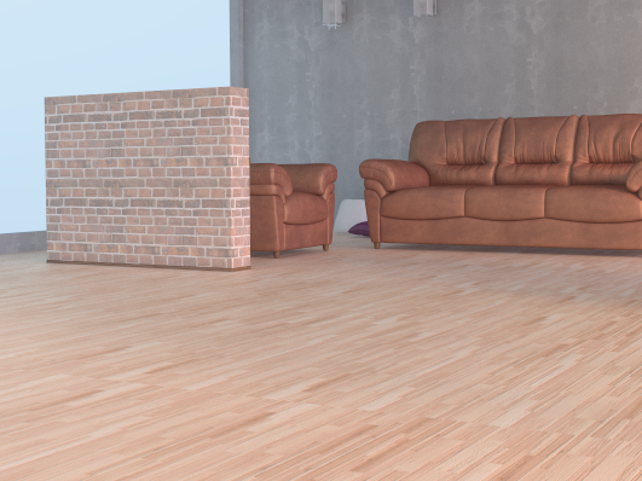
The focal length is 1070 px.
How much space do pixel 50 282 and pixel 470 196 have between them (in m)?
3.11

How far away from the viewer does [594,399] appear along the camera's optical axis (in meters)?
2.71

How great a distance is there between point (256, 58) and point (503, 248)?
3.56 m

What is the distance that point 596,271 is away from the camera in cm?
605

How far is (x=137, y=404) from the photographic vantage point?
2648mm

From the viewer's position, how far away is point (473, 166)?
8.12m

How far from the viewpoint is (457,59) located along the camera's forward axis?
9258mm

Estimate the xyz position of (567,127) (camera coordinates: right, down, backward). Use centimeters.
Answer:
(179, -82, -787)

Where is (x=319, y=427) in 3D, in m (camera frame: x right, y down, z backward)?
(0.00, 0.42, -2.42)

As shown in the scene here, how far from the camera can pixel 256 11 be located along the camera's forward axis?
10.2 metres

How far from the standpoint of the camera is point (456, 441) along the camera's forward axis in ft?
7.51

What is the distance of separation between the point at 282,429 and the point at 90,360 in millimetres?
1064

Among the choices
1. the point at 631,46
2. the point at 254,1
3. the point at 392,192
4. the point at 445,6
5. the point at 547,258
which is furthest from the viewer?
the point at 254,1

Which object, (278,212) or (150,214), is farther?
(278,212)

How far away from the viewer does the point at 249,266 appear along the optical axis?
20.6 ft

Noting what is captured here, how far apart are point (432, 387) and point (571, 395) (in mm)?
354

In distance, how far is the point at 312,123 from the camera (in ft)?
32.7

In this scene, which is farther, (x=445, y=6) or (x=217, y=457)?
(x=445, y=6)

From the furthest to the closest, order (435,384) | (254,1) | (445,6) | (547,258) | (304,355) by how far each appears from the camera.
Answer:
(254,1) > (445,6) > (547,258) > (304,355) > (435,384)

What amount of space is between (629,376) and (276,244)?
4.17 m

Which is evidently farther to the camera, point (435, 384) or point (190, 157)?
point (190, 157)

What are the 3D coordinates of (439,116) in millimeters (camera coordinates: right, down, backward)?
(1028, -1080, -9366)

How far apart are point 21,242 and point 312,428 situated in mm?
5740
